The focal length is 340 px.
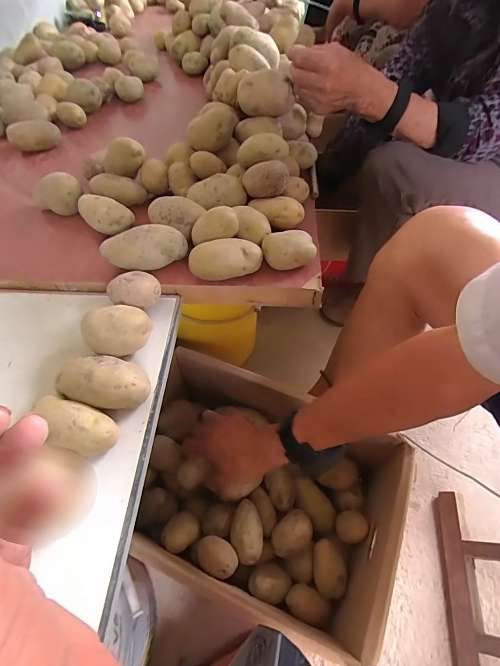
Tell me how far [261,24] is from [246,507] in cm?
94.1

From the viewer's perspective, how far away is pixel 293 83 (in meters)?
0.495

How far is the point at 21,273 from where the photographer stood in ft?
1.510

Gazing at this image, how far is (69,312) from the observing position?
436mm

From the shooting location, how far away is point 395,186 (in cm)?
56.5

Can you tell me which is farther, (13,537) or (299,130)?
(299,130)

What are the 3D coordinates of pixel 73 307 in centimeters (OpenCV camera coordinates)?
(-22.7, -3.2, 43.9)

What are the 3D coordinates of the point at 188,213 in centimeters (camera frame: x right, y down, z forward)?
(-8.3, -16.2, 46.0)

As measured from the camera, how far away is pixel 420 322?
44.6 cm

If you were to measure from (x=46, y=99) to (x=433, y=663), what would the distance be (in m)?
1.228

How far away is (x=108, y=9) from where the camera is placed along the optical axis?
41.18 inches

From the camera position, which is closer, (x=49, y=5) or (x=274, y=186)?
(x=274, y=186)

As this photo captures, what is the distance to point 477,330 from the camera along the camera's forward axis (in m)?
0.274

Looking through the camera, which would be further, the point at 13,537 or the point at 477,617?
the point at 477,617

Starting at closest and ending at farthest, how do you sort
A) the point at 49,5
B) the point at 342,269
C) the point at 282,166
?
the point at 282,166
the point at 342,269
the point at 49,5

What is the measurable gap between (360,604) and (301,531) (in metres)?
0.111

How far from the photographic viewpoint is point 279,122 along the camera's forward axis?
54.4 cm

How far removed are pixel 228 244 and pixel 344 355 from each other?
0.261 m

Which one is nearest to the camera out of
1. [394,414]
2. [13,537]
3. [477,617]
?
[13,537]

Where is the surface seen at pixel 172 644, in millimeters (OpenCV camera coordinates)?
(-125, 502, 549)

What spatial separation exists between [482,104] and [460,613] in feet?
2.645

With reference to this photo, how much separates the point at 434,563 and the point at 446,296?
51.5 cm

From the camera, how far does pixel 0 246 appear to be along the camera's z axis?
0.486 m
